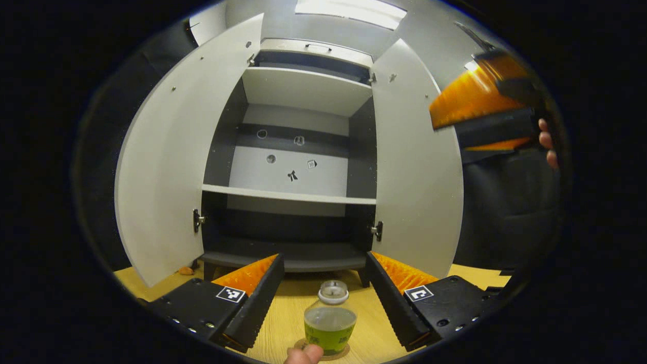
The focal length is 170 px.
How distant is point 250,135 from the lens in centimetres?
58.9

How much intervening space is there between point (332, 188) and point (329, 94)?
1.388 feet

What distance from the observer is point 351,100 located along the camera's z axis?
1.867 ft

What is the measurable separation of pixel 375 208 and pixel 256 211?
0.413 meters

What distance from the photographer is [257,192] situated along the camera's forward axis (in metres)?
0.340

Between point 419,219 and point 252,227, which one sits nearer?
point 419,219

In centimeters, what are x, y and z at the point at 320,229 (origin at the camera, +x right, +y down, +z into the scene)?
(-1.4, 21.2, 63.5)

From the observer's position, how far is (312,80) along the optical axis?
0.461m

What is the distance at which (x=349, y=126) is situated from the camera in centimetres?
70.4

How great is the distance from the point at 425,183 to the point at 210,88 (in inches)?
18.88

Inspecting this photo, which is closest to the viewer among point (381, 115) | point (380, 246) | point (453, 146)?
point (453, 146)

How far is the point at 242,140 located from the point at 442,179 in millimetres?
654

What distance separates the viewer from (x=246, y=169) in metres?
0.586

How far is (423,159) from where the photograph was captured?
0.280m

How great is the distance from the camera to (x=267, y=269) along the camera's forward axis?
10.7cm

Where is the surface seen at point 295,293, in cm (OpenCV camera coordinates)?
(-8.5, 36.7, 37.5)

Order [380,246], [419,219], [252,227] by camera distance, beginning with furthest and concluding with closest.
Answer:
[252,227], [380,246], [419,219]

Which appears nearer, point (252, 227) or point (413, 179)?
point (413, 179)

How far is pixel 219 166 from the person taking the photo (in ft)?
1.441

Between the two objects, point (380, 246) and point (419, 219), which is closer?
point (419, 219)

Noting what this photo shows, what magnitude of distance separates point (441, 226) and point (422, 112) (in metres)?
0.260

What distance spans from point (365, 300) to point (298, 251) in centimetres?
27.3

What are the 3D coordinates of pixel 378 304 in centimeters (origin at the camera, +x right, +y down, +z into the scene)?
(15.1, 39.6, 32.4)
